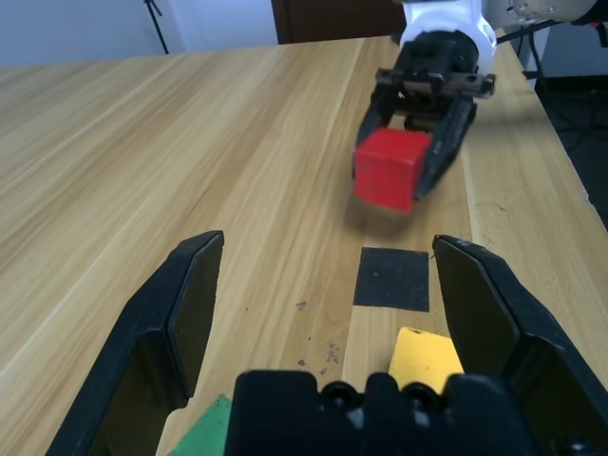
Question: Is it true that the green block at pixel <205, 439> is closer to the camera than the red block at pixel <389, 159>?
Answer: yes

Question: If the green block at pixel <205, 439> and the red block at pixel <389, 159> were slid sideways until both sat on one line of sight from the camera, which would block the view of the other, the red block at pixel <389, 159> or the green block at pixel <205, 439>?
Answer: the green block

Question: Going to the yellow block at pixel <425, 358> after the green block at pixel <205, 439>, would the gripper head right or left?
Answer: right

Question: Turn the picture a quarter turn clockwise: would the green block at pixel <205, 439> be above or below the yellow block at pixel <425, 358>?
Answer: above

